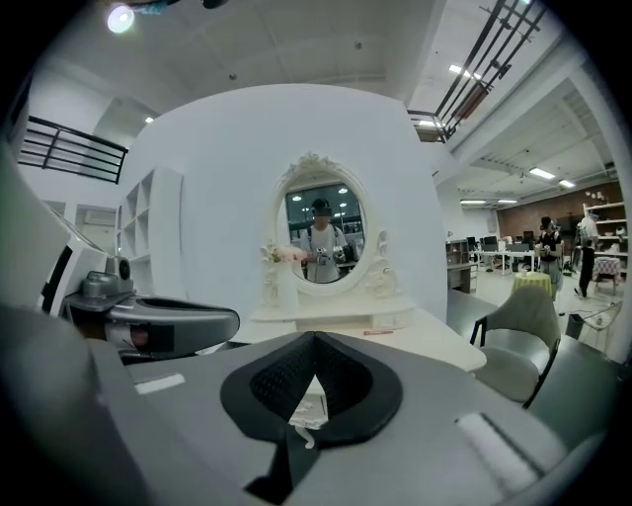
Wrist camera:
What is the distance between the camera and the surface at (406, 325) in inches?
Around 20.8 inches.
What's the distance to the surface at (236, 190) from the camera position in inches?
Around 31.6 inches.
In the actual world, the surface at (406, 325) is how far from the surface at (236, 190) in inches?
Around 44.6 inches.
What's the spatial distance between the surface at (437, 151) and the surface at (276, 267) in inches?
Around 159.1 inches.
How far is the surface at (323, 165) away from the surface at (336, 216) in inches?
Around 10.6 inches.
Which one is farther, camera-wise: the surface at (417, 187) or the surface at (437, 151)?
The surface at (437, 151).
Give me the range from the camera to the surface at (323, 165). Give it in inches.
Around 26.4 inches.
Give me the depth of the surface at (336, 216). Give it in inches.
Around 29.7 inches.
